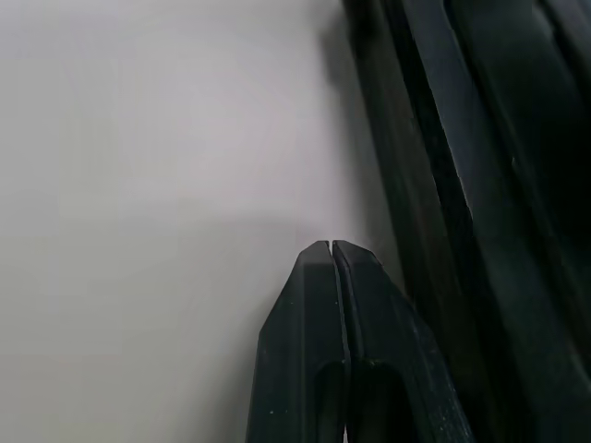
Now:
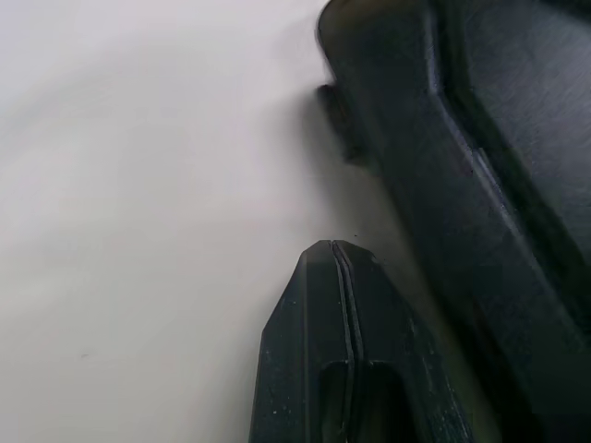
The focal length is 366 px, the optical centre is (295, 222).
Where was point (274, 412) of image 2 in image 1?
on the gripper
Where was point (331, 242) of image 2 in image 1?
on the gripper
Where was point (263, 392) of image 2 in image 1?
on the gripper
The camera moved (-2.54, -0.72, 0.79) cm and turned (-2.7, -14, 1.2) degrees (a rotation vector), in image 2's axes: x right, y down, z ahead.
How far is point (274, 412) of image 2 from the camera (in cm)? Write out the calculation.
Same point in image 1: it moves with the camera, so can't triangulate
Estimated depth ≈ 5.3 cm
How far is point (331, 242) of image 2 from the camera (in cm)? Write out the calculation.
Same point in image 1: it moves with the camera, so can't triangulate
Estimated depth ≈ 8.3 cm
